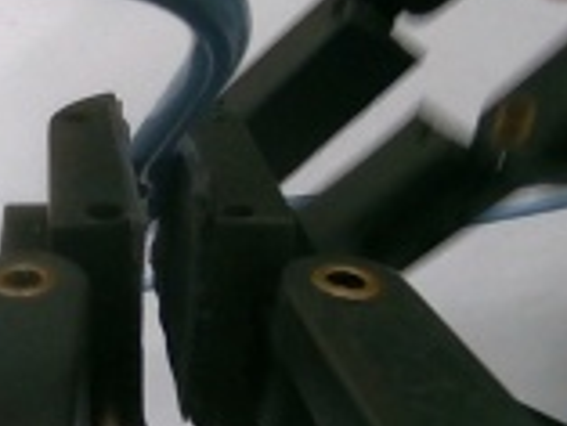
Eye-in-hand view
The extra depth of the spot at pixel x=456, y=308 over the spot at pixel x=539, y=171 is 6.5 inches.
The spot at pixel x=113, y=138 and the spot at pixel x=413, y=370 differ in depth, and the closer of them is the spot at pixel x=413, y=370.
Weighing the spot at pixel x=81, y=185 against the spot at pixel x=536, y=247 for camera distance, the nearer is the spot at pixel x=81, y=185.
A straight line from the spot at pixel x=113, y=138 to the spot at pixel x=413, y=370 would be 2.2 inches long.
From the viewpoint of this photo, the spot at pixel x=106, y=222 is 3.5 inches away.
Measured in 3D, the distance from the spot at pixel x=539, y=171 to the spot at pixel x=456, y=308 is 6.7 inches.
